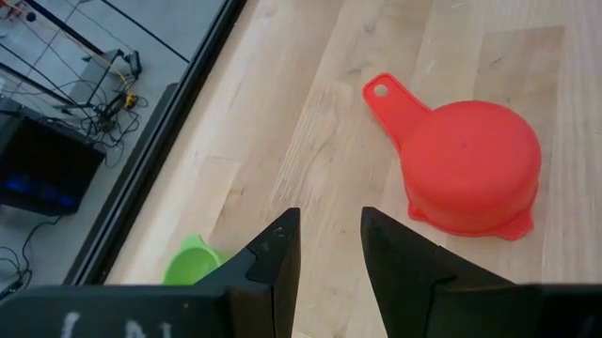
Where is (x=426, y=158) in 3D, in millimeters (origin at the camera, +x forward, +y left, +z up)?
(167, -67, 7)

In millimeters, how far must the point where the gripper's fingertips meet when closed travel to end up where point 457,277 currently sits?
54

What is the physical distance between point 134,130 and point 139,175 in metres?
2.010

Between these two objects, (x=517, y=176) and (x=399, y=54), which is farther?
(x=399, y=54)

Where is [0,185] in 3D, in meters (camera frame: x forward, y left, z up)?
(1.683, 1.688, -0.076)

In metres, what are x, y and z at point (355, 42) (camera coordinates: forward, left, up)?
(0.292, -0.050, 0.124)

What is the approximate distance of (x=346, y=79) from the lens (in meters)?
0.277

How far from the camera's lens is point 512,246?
0.555 ft

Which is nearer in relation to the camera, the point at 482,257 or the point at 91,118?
the point at 482,257

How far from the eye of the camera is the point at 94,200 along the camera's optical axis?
6.343ft

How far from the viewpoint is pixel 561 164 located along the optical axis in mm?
175

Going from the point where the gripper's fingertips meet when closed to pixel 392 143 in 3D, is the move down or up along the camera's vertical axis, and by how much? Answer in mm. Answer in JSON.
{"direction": "up", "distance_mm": 41}

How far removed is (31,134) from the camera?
1746 mm

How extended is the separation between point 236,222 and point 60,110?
280.8cm

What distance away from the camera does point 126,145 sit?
2.018 metres

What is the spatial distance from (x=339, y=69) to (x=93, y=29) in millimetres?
4014

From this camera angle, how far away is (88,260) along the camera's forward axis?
1.004ft

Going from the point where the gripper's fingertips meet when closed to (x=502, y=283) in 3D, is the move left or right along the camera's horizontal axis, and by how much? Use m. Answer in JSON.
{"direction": "right", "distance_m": 0.027}

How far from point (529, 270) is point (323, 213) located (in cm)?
12.8

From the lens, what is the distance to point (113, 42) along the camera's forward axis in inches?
112.93

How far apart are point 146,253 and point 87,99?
2602mm

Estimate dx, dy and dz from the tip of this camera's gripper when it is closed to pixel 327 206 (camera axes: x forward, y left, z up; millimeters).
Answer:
(122, -8, -7)

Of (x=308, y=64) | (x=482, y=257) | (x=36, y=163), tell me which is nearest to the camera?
(x=482, y=257)

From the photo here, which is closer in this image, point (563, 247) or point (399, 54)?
point (563, 247)

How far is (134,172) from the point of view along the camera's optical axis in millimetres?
333

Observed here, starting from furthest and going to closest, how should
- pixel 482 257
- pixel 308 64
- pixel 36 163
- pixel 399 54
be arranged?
pixel 36 163
pixel 308 64
pixel 399 54
pixel 482 257

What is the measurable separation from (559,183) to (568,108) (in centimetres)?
5.1
